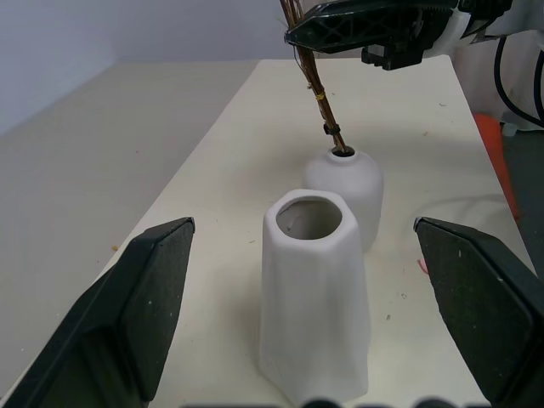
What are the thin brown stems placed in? The small rounded white vase.
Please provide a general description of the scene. Two white vases stand on a pale tabletop, viewed from between two dark gripper fingers. The vase farther back holds a bundle of thin brown stems, while the nearer one appears empty. Another dark robotic gripper is visible at the upper right, close to the stems.
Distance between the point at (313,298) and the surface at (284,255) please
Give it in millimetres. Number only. 28
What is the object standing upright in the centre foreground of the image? It is a white faceted vase with a round opening at the top.
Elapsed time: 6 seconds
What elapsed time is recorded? The recorded elapsed time is 6 seconds.
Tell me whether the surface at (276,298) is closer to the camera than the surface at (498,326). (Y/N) N
